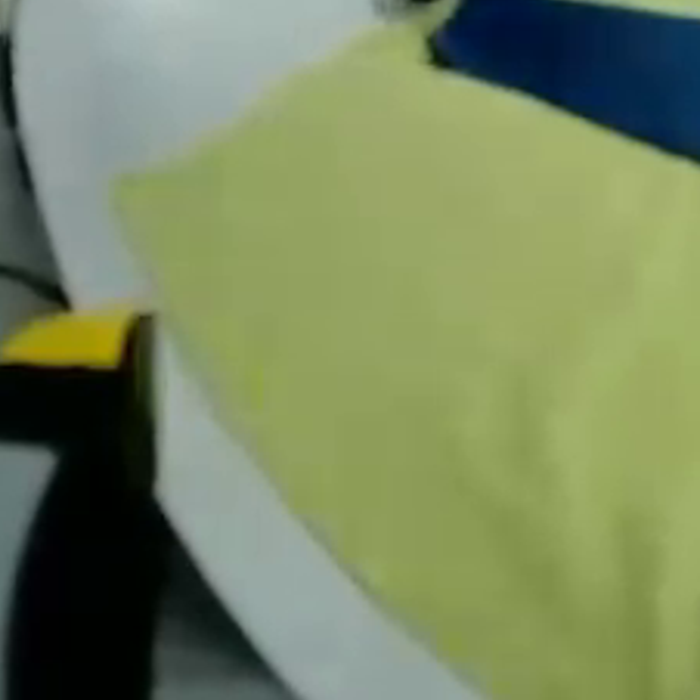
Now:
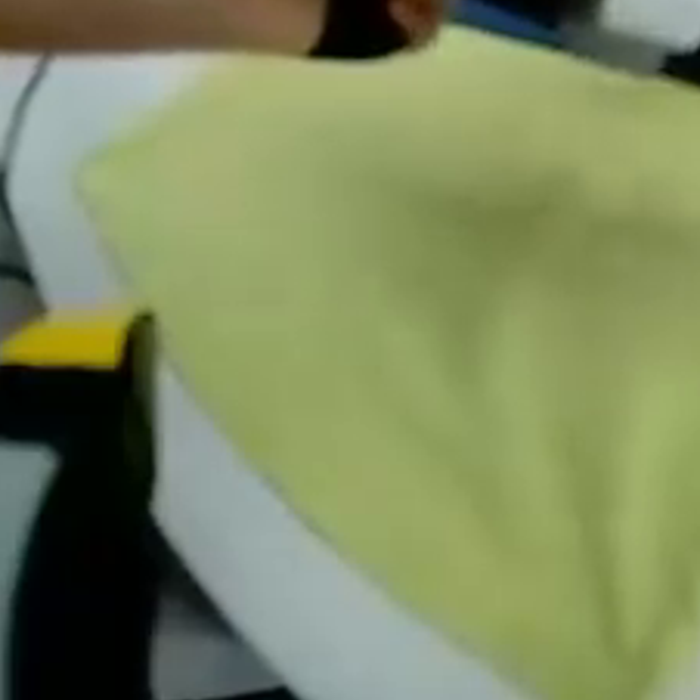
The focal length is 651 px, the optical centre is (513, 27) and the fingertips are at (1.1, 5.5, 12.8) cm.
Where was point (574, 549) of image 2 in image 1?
[614, 613]
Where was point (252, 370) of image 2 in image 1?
[292, 411]
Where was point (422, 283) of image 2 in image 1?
[469, 343]
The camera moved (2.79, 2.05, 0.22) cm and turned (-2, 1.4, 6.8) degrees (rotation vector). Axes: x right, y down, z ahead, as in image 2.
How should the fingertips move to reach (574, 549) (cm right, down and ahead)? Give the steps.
Match in image 1: (614, 613)
Lens distortion: too large to triangulate
Depth by eye ≈ 13.6 cm
Right of the camera ≈ 1.7 cm
Down from the camera ≈ 14.4 cm
Offset = (right, down, depth) - fingertips = (1.7, 14.4, 13.6) - (1.1, 5.5, 12.8) = (0.6, 8.9, 0.8) cm
Would closing now pinch that exact spot? no
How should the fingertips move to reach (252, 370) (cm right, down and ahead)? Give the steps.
Match in image 1: (292, 411)
Lens distortion: too large to triangulate
Depth by eye ≈ 20.1 cm
Right of the camera ≈ -9.6 cm
Down from the camera ≈ 12.6 cm
Offset = (right, down, depth) - fingertips = (-9.6, 12.6, 20.1) - (1.1, 5.5, 12.8) = (-10.7, 7.1, 7.3) cm
Would closing now pinch that exact spot? no
